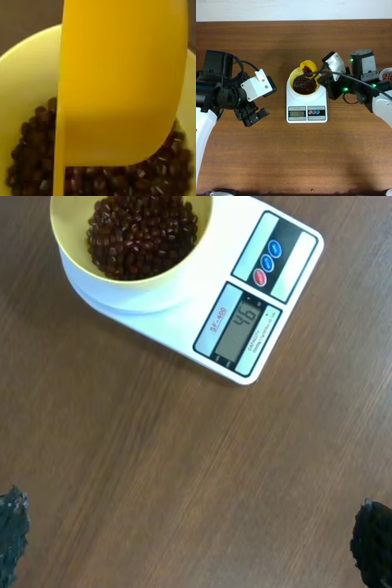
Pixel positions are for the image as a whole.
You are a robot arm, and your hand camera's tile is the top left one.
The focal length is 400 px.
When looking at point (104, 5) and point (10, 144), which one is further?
point (10, 144)

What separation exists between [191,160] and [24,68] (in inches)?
3.65

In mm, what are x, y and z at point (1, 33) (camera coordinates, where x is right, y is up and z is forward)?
(-75, 50, 306)

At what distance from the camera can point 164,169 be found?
19.5 cm

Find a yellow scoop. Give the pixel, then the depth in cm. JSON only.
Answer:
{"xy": [123, 63], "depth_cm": 11.0}

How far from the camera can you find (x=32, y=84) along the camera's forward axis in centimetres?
20.6

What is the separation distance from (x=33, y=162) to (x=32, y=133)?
0.052 ft

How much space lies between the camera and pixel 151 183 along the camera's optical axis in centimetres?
19.4

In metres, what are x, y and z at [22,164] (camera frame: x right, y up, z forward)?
(-0.039, -0.035, 0.205)

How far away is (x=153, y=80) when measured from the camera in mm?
112

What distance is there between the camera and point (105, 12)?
0.11 metres

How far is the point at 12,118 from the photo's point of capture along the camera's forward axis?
8.10 inches

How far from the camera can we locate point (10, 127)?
0.674ft

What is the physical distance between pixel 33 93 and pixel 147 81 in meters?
0.11

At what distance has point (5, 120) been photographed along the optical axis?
20.2cm

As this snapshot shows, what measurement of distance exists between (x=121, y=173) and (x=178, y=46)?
3.88 inches
